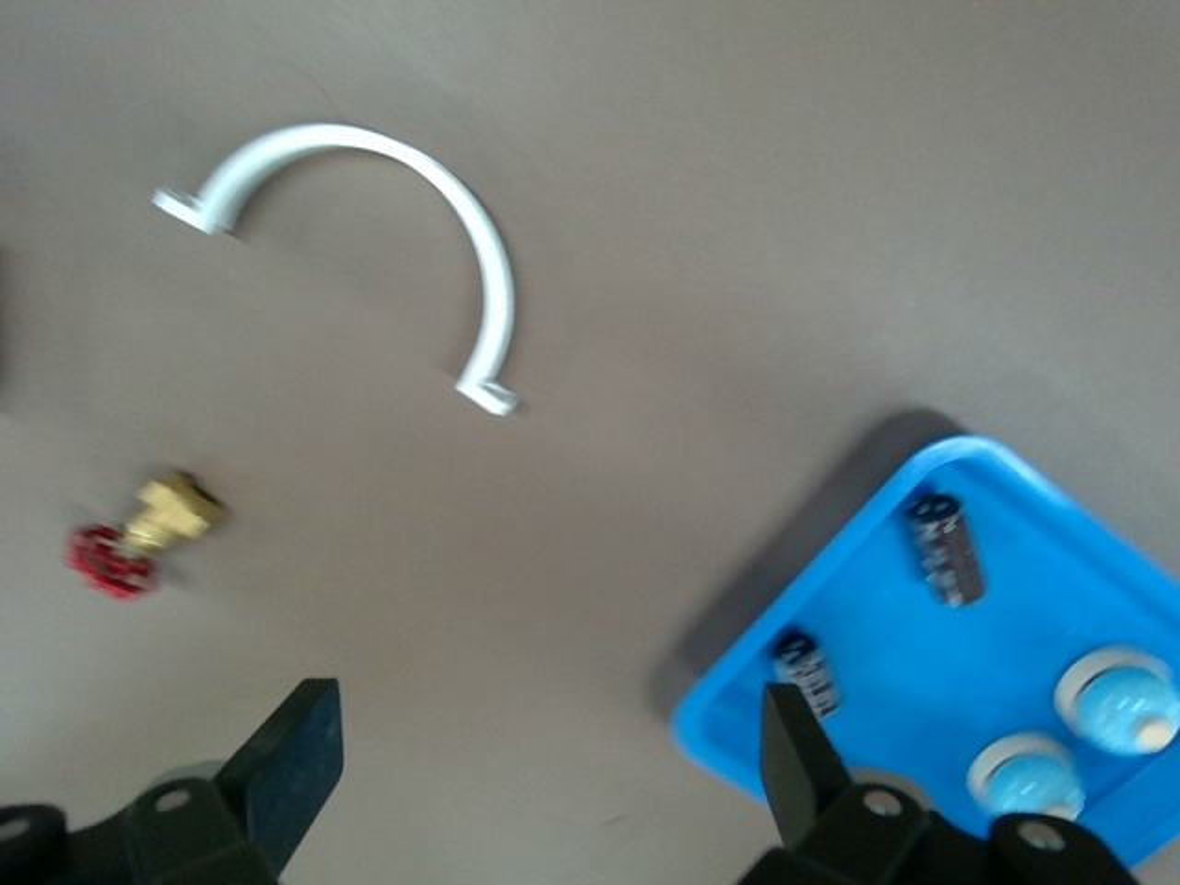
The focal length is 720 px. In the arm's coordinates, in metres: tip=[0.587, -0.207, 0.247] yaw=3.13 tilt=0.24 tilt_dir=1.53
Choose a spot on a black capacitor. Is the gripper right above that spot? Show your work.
Black capacitor: pixel (935, 515)
Spot straight below the gripper: (579, 417)
Gap right in the picture: about 0.195 m
Gap up in the picture: about -0.051 m
Picture right, in the arm's axes = (cos(yaw), sin(yaw)) = (cos(3.13), sin(3.13)) = (-1.000, 0.012)
Picture up, in the arm's axes = (-sin(yaw), cos(yaw)) = (-0.012, -1.000)
Move = gap right * picture right + gap up * picture up = 0.195 * (-1.000, 0.012) + (-0.051) * (-0.012, -1.000) = (-0.194, 0.053) m
Goal = tip + move = (0.587, -0.207) + (-0.194, 0.053) = (0.393, -0.154) m
Distance to move = sqrt((-0.194)^2 + 0.053^2) = 0.201 m
Lined up (within 0.02 m)? 0.201 >= 0.02, so no
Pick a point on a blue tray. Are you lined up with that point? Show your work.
Blue tray: pixel (935, 681)
Spot straight below the gripper: (579, 417)
Gap right in the picture: about 0.225 m
Gap up in the picture: about -0.182 m
Picture right, in the arm's axes = (cos(yaw), sin(yaw)) = (cos(3.13), sin(3.13)) = (-1.000, 0.012)
Picture up, in the arm's axes = (-sin(yaw), cos(yaw)) = (-0.012, -1.000)
Move = gap right * picture right + gap up * picture up = 0.225 * (-1.000, 0.012) + (-0.182) * (-0.012, -1.000) = (-0.223, 0.185) m
Goal = tip + move = (0.587, -0.207) + (-0.223, 0.185) = (0.364, -0.022) m
Distance to move = sqrt((-0.223)^2 + 0.185^2) = 0.290 m
Lined up (within 0.02 m)? 0.290 >= 0.02, so no
